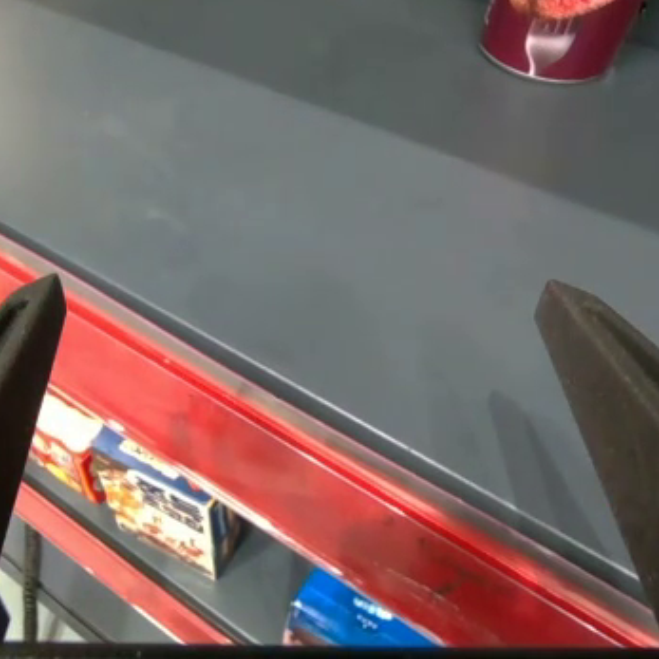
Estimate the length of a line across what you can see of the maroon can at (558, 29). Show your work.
Actual size ≈ 7.0 cm
Edge pixels: (483, 29), (629, 29)
Size in the image = 629 - 483 = 146 px
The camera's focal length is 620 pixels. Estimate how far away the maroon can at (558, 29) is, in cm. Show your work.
Depth = focal length · actual size / size in the image = 620 · 7.0 / 146 = 29.7 cm
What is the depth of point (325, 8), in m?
0.377
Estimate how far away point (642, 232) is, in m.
0.271
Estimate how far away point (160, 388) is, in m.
0.227
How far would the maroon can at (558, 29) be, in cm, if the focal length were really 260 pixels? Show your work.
Depth = focal length · actual size / size in the image = 260 · 7.0 / 146 = 12.5 cm
